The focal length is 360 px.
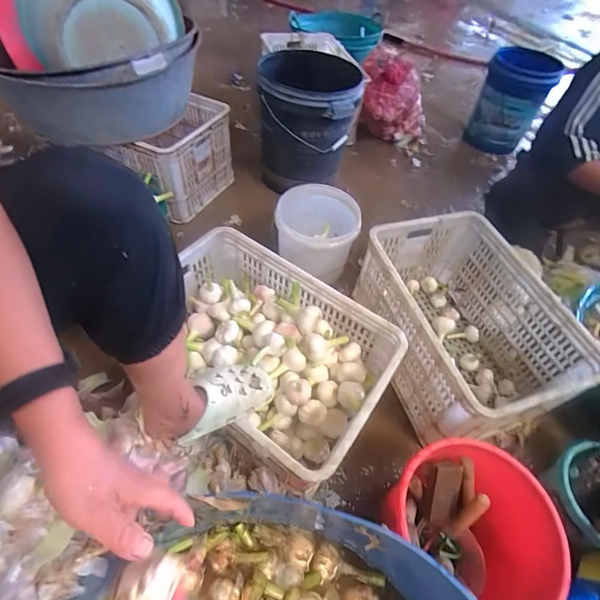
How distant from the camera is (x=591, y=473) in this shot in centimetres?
77.1

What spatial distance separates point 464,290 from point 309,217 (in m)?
0.544

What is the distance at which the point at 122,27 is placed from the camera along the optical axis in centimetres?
91.1

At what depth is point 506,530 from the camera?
676 millimetres

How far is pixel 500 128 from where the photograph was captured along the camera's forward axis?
1662 millimetres

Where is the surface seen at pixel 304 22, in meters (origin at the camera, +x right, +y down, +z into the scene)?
(0.028, -1.811, 2.377)

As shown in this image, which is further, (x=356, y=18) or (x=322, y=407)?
(x=356, y=18)

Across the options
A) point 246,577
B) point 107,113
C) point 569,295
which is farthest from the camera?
point 569,295

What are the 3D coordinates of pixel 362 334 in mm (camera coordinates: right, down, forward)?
(142, 78, 838)

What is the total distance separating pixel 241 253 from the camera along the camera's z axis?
933 millimetres

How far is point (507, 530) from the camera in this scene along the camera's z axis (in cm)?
67.6

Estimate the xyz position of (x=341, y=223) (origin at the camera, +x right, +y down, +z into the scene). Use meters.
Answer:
(0.132, -0.247, 1.172)

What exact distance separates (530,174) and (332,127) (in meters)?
0.643

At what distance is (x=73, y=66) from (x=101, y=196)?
0.875 meters

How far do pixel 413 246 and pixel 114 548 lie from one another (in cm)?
99.2

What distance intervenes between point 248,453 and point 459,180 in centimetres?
148.6

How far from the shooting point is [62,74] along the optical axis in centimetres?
95.2

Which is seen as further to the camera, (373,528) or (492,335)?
(492,335)

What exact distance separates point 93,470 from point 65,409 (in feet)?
0.167

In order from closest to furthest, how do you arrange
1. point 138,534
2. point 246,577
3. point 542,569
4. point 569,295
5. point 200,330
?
1. point 138,534
2. point 246,577
3. point 542,569
4. point 200,330
5. point 569,295

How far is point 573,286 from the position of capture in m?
1.173

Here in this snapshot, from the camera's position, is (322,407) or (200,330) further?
(200,330)

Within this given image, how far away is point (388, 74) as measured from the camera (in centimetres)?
155.3
